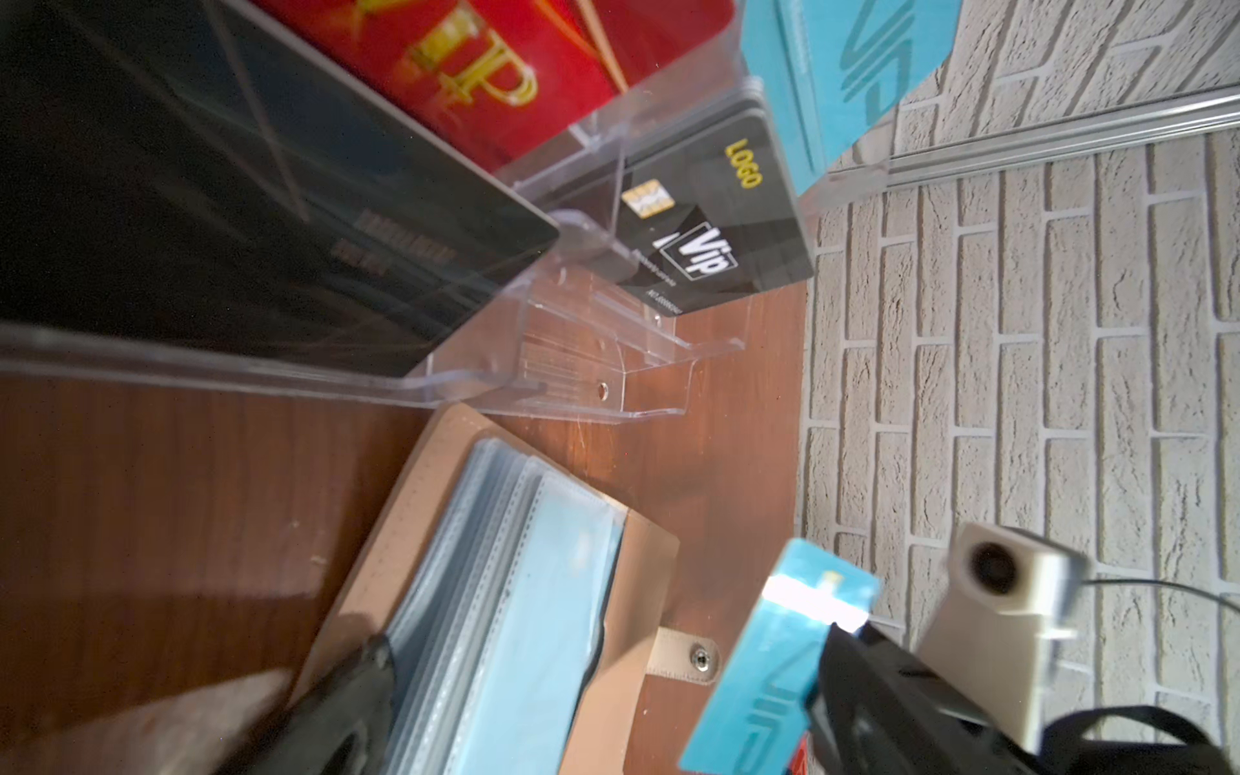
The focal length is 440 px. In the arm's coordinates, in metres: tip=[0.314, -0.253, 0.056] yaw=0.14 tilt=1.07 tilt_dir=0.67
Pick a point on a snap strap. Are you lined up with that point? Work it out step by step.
Snap strap: at (685, 654)
Spot straight below the gripper: (502, 618)
Error right in the image ≈ 0.144 m
Error up in the image ≈ -0.078 m
Image right, in the arm's axes = (cos(yaw), sin(yaw)) = (cos(0.14), sin(0.14)) = (0.990, 0.140)
Image up, in the arm's axes = (-sin(yaw), cos(yaw)) = (-0.140, 0.990)
Move = error right × image right + error up × image up = 0.144 × (0.990, 0.140) + (-0.078) × (-0.140, 0.990) = (0.153, -0.057) m
Goal = tip + move = (0.314, -0.253) + (0.153, -0.057) = (0.467, -0.310) m
Distance to move = √(0.153² + (-0.057)²) = 0.163 m
Lined up (within 0.02 m)? 0.163 ≥ 0.02, so no
